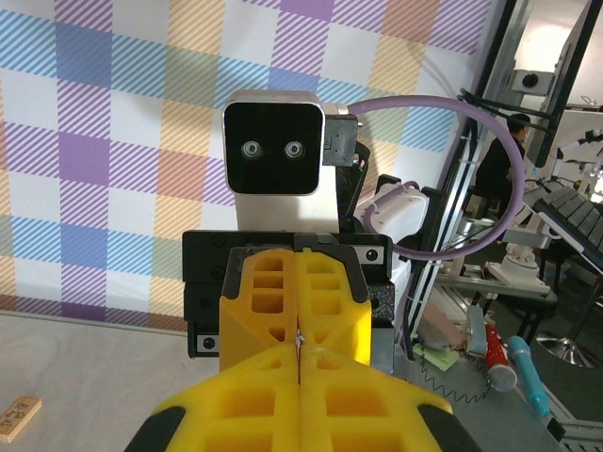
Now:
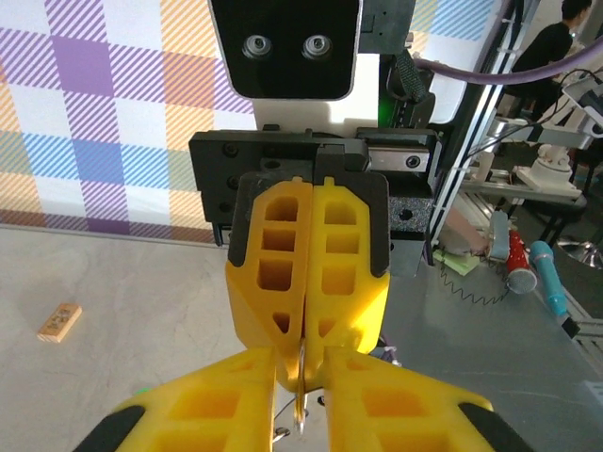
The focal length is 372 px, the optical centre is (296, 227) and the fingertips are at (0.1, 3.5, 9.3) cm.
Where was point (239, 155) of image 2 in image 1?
[226, 245]
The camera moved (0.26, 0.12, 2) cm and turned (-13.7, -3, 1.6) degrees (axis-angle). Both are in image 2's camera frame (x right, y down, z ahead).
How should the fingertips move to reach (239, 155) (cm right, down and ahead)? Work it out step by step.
Match in image 1: (226, 245)
Lens distortion: small
Corrected for the turn = (226, 245) rotated by (13.7, 3, -1.6) degrees = (244, 157)
Disparity in x = 244 - 239 = 5 px, too small to triangulate
Depth by eye ≈ 14.6 cm
Right of the camera = (x - centre x) * depth / focal length = (239 - 296) * 14.6 / 372 = -2.2 cm
Down from the camera = (y - centre y) * depth / focal length = (155 - 227) * 14.6 / 372 = -2.8 cm
Offset = (right, down, depth) - fingertips = (-2.2, -2.8, 14.6) - (0.1, 3.5, 9.3) = (-2.3, -6.3, 5.3) cm
Would closing now pinch that exact spot? no
